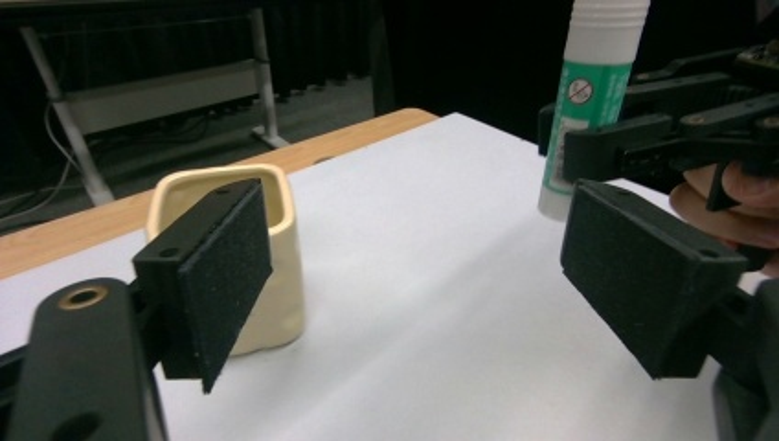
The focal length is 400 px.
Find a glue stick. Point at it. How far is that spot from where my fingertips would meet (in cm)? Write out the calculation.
Where the fingertips would meet: at (407, 203), depth ~ 10.8 cm
Glue stick: at (607, 21), depth ~ 14.5 cm
Ahead = object depth - fingertip depth = 14.5 - 10.8 = 3.7 cm
Right of the fingertips ~ 7.5 cm
Down from the fingertips ~ -6.9 cm
Total distance = sqrt(ahead**2 + right**2 + down**2) = sqrt(3.7**2 + 7.5**2 + (-6.9)**2) = 10.8 cm
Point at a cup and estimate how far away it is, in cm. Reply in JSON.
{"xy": [274, 326], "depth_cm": 26.9}
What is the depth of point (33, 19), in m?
0.80
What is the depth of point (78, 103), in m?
1.40
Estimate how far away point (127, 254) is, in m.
0.36
